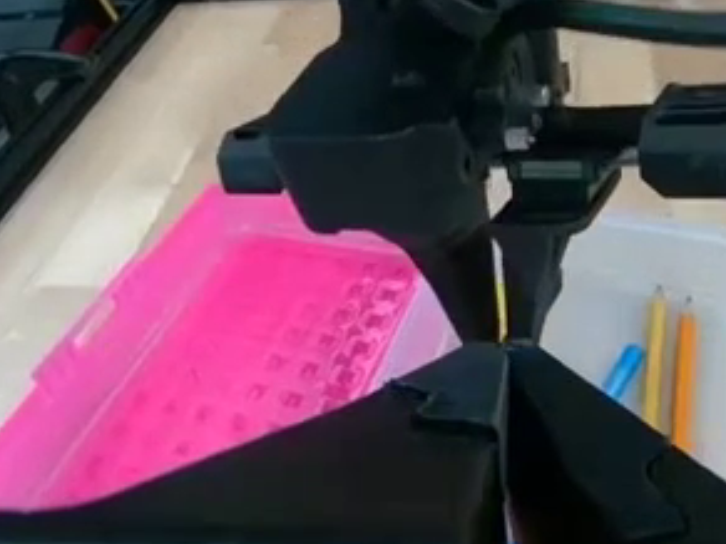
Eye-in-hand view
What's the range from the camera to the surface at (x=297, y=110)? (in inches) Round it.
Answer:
8
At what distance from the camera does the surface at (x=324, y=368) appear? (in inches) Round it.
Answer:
14
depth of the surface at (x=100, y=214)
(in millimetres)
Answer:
477
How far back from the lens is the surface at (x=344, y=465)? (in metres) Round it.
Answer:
0.06
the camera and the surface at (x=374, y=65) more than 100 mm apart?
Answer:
yes
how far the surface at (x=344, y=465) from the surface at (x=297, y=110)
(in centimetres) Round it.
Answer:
15
